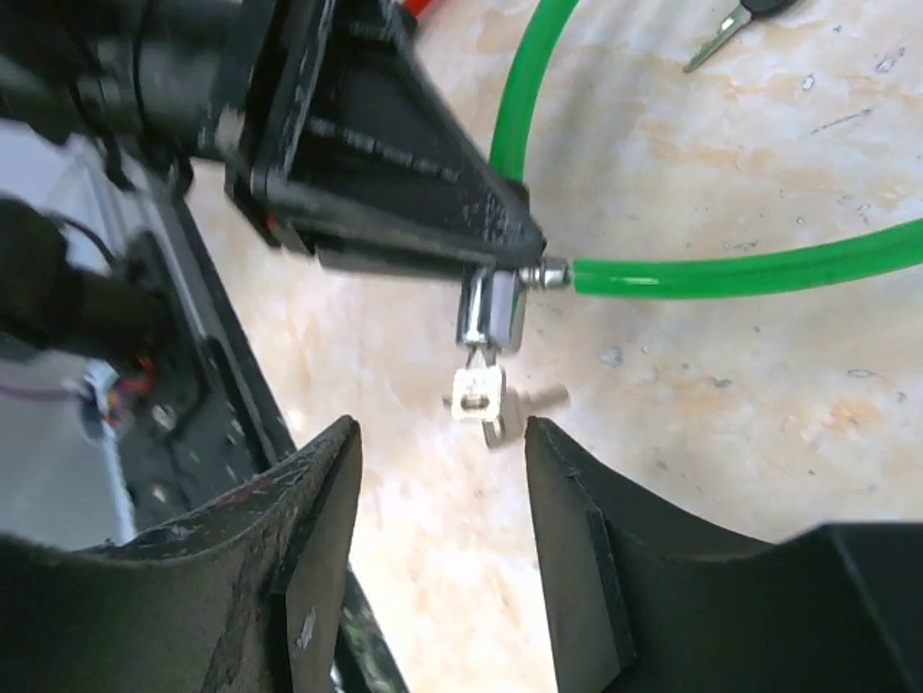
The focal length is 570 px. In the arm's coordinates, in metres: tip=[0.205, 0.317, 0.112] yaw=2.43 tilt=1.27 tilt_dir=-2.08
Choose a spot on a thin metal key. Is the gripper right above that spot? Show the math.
Thin metal key: at (729, 29)
Going straight down, the gripper lands at: (583, 471)
Gap right in the picture: about 0.083 m
Gap up in the picture: about 0.178 m
Picture right, in the arm's axes = (cos(yaw), sin(yaw)) = (cos(2.43), sin(2.43)) = (-0.757, 0.653)
Picture up, in the arm's axes = (-sin(yaw), cos(yaw)) = (-0.653, -0.757)
Move = gap right * picture right + gap up * picture up = 0.083 * (-0.757, 0.653) + 0.178 * (-0.653, -0.757) = (-0.179, -0.081) m
Goal = tip + move = (0.205, 0.317) + (-0.179, -0.081) = (0.026, 0.236) m
Length of the move = sqrt((-0.179)^2 + (-0.081)^2) = 0.196 m
Lined up (within 0.02 m)? 0.196 >= 0.02, so no
